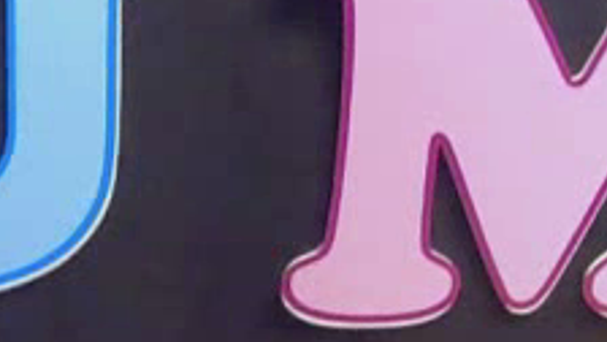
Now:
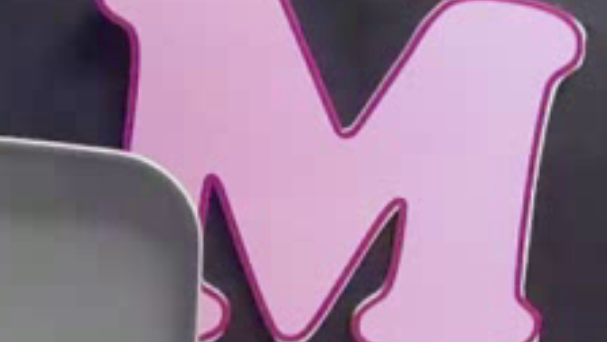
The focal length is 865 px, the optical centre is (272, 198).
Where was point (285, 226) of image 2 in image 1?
[516, 184]
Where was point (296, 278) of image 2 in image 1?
[528, 239]
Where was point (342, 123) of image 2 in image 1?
[571, 70]
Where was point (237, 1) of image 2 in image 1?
out of view
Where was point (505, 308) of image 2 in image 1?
out of view
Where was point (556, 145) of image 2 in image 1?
out of view
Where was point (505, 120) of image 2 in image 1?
out of view
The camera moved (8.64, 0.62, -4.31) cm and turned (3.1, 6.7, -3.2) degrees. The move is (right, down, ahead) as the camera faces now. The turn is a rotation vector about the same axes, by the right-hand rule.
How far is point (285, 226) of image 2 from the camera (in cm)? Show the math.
In image 1: (516, 184)
Lens distortion: too large to triangulate
Depth by eye ≈ 61.2 cm
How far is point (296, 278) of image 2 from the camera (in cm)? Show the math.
In image 1: (528, 239)
Lens distortion: too large to triangulate
Depth by eye ≈ 61.8 cm
